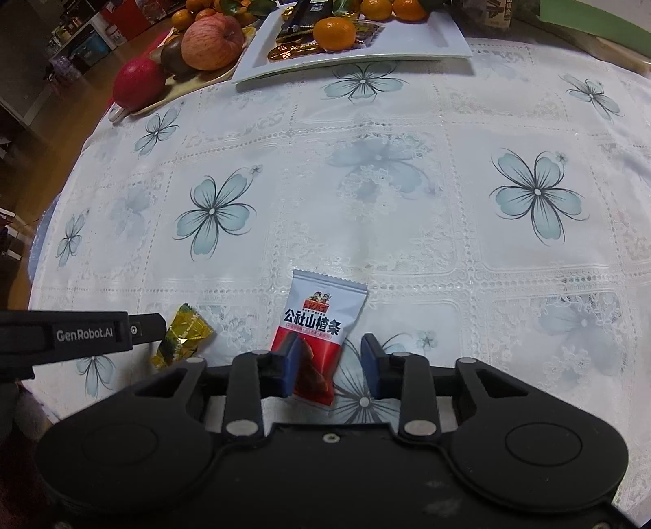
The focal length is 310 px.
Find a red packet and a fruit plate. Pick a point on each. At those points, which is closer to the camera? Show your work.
Red packet: pixel (324, 305), depth ≈ 17.6 cm
Fruit plate: pixel (437, 37), depth ≈ 24.3 cm
Compare the depths: 17.6 < 24.3
Answer: red packet
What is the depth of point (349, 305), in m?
0.175
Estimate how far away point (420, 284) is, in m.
0.175
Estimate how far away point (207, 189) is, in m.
0.241
